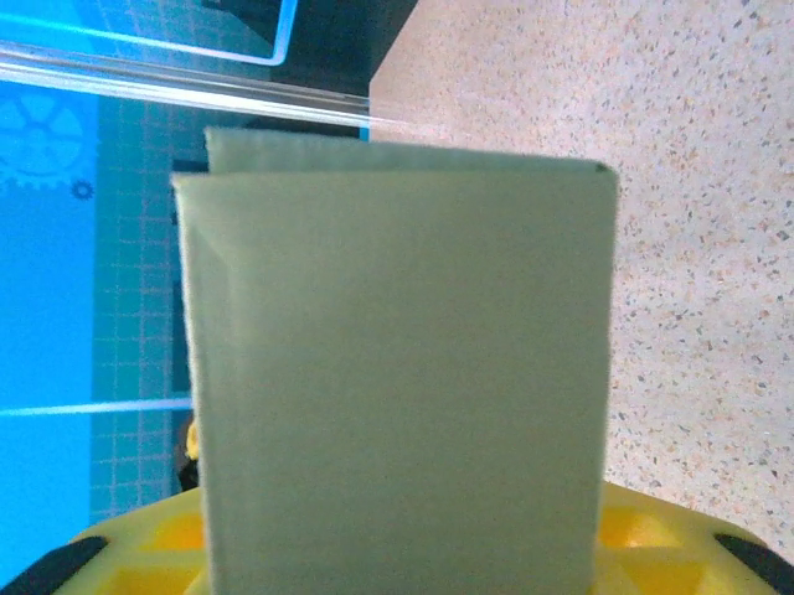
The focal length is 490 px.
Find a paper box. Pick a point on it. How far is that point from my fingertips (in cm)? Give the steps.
Where the fingertips would meet: pixel (406, 482), depth ≈ 9.3 cm
Paper box: pixel (397, 373), depth ≈ 5.2 cm
Ahead = object depth - fingertip depth = 5.2 - 9.3 = -4.1 cm
Right of the fingertips ≈ -0.2 cm
Down from the fingertips ≈ -2.7 cm
Total distance = √(ahead² + right² + down²) = √((-4.1)² + (-0.2)² + (-2.7)²) = 4.9 cm
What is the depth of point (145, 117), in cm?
75.9
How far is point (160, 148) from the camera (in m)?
0.766
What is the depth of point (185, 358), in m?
0.767
